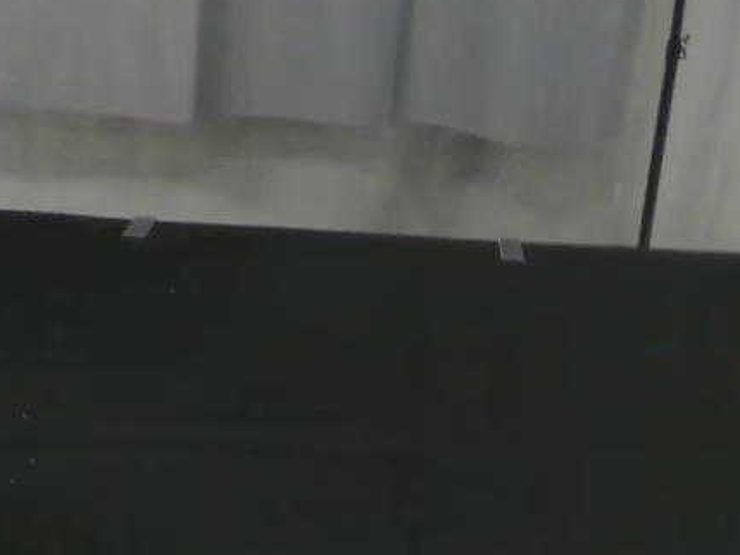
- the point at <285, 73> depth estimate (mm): 1095
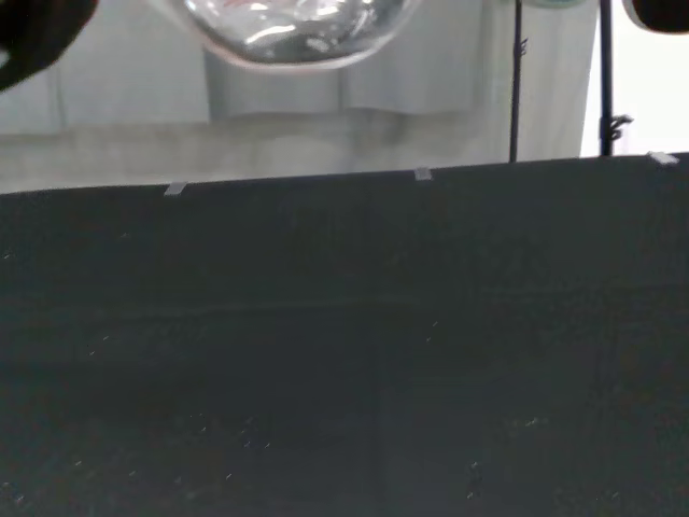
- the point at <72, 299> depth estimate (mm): 546
